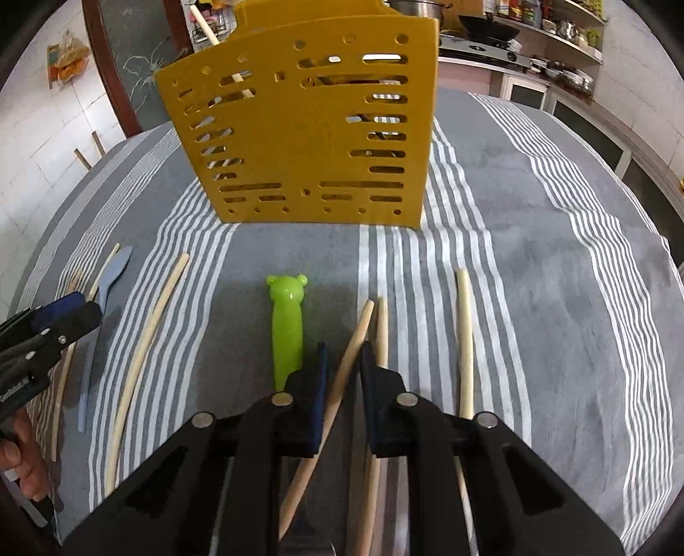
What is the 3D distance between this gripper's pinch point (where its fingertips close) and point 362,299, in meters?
0.030

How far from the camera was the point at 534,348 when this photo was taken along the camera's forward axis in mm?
110

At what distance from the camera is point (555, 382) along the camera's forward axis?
0.097 m

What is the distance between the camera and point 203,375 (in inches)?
4.71

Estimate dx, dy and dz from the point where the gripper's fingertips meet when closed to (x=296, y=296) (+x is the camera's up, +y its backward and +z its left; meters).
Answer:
(0.029, -0.003, 0.025)

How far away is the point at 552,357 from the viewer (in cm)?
10.5

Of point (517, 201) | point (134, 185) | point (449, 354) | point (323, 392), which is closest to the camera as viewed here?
point (323, 392)

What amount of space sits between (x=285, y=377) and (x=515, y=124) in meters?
0.400

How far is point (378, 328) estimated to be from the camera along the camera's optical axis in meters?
0.128

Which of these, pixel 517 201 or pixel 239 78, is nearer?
pixel 239 78

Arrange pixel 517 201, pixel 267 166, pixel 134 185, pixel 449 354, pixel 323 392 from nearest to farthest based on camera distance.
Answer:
pixel 323 392, pixel 449 354, pixel 267 166, pixel 517 201, pixel 134 185

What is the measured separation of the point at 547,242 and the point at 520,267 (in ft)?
0.137

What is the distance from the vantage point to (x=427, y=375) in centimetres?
11.2

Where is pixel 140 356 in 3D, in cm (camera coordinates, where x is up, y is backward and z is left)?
(-4.8, -12.5, 12.9)

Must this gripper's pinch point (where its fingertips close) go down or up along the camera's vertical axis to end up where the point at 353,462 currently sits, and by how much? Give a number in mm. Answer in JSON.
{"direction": "down", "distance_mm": 43}

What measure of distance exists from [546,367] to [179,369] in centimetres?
20.2

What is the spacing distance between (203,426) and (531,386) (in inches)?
5.62

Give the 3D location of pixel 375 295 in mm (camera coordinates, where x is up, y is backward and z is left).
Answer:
(-8, -138, -17)

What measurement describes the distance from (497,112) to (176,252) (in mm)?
436

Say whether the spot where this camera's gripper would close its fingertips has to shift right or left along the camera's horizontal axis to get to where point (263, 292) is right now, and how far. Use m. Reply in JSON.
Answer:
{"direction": "left", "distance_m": 0.046}

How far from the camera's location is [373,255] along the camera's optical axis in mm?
153

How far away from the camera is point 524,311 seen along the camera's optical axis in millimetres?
123

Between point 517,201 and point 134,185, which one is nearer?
point 517,201

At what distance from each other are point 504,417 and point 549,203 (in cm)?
18.1

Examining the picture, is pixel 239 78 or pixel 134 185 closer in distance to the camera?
pixel 239 78

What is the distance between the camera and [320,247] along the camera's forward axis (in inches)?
6.29

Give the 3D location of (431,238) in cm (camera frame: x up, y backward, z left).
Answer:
(2.7, -15.6, -5.5)
